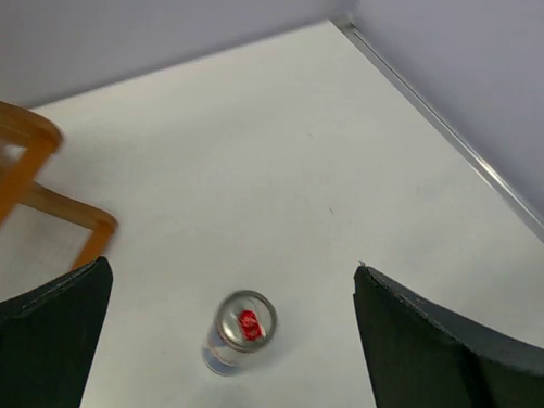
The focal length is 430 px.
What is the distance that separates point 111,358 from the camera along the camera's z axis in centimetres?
42.7

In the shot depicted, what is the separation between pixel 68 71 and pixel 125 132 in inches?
4.28

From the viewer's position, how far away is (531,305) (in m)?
0.588

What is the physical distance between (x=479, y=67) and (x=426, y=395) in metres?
0.737

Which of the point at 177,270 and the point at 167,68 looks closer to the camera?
the point at 177,270

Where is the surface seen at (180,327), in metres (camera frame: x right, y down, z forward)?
(-0.101, 0.137, 0.462)

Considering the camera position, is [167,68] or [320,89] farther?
[320,89]

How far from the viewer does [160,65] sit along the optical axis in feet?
2.131

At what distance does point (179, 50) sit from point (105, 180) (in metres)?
0.249

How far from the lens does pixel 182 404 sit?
42.2 cm

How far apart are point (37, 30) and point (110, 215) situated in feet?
0.776

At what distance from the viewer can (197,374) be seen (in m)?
0.440

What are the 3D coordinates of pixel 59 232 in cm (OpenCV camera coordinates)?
(-24.9, 3.4, 48.2)

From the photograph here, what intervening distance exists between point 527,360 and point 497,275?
0.599 metres

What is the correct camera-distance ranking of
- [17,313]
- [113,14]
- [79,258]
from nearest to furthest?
1. [17,313]
2. [79,258]
3. [113,14]

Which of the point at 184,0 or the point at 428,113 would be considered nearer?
the point at 184,0

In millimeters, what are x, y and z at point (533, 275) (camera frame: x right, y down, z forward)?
(372, 102, 617)

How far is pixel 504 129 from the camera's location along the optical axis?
0.718 metres

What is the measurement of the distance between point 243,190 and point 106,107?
0.746 feet

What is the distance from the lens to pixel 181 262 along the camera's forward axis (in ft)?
1.645

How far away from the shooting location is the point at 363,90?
73.3cm

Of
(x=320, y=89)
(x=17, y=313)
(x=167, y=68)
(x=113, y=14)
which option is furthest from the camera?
(x=320, y=89)

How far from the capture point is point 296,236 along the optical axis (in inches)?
21.92
